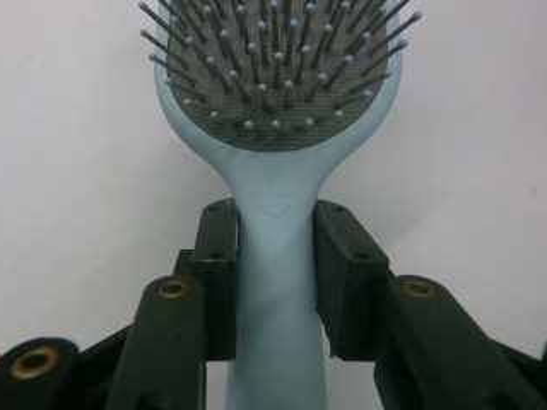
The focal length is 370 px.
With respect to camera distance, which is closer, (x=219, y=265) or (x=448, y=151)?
(x=219, y=265)

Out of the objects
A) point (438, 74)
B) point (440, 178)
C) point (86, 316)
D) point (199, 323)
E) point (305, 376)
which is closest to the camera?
point (199, 323)

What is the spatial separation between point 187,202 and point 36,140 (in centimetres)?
9.5

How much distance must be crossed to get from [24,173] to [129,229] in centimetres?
6.9

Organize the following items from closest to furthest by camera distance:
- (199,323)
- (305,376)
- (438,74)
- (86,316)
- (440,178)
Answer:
1. (199,323)
2. (305,376)
3. (86,316)
4. (440,178)
5. (438,74)

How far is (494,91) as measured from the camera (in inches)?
7.84

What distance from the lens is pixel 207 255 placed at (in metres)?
0.074

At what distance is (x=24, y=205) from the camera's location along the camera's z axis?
17.2cm

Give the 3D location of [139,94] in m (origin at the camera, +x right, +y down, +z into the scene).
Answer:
(-0.075, -0.062, 0.202)

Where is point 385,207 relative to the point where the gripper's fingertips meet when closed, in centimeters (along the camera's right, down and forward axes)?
(4.9, -0.5, 5.8)

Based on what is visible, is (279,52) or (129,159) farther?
(129,159)

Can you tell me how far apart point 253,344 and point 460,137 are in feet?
0.502

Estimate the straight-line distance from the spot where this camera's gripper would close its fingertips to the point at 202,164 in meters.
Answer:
0.082

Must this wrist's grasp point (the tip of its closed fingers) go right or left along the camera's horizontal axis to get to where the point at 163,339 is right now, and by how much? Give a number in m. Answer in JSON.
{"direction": "left", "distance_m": 0.018}

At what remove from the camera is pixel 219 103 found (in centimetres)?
9.2

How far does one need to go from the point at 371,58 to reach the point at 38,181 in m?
0.169

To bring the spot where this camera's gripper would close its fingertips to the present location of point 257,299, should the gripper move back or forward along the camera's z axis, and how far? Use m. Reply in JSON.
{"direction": "back", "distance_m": 0.024}

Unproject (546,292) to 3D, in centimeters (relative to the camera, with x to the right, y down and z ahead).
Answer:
(10.7, 3.5, 15.5)

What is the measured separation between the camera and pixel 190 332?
0.190ft

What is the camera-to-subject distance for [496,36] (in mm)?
216

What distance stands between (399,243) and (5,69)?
24.4 cm

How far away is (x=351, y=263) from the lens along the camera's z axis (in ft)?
0.240

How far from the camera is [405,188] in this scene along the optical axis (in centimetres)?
17.6

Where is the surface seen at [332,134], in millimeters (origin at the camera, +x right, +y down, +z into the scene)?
(14, -18, 93)

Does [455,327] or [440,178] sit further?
[440,178]

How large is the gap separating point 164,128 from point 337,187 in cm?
9.4

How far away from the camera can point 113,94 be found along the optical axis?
202 mm
